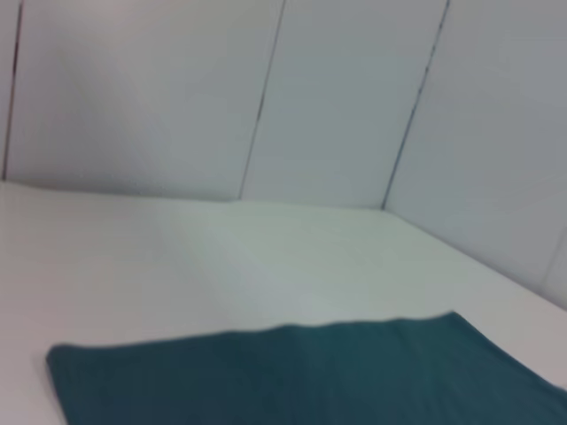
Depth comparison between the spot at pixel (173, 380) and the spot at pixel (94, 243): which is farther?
The spot at pixel (94, 243)
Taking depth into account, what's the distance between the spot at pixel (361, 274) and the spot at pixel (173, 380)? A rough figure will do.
Approximately 0.42 meters
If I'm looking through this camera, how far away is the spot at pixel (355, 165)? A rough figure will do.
Approximately 1.11 meters
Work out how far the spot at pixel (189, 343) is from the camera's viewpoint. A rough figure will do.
Approximately 0.51 meters
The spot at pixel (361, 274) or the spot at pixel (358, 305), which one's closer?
The spot at pixel (358, 305)
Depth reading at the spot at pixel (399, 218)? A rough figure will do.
Approximately 1.17 meters
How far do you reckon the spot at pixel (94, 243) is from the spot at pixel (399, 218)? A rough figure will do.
Approximately 0.70 meters
